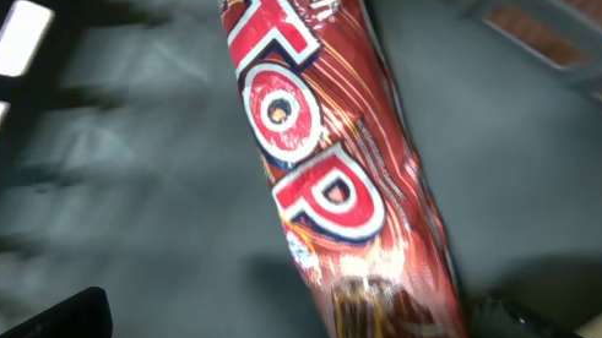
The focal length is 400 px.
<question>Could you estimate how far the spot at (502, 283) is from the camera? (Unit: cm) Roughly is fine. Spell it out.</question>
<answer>Thirteen centimetres</answer>
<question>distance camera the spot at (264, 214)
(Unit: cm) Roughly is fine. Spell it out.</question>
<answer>Fourteen centimetres</answer>
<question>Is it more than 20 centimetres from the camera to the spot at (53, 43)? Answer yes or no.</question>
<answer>No</answer>
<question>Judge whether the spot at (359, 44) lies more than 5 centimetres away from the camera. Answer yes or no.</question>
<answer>Yes</answer>
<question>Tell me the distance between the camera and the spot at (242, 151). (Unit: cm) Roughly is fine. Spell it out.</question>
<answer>Fourteen centimetres</answer>
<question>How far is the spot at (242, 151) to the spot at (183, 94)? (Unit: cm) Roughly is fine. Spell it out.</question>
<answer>Three centimetres</answer>
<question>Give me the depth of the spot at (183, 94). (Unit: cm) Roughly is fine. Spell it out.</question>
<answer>Fourteen centimetres</answer>
